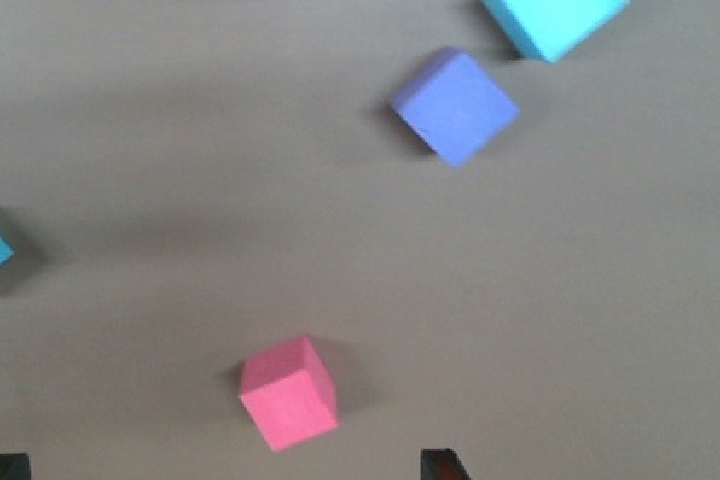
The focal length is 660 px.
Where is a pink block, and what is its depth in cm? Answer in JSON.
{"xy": [289, 390], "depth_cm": 52.7}
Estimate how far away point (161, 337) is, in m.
0.588
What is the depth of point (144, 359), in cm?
59.5
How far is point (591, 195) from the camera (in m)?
0.524
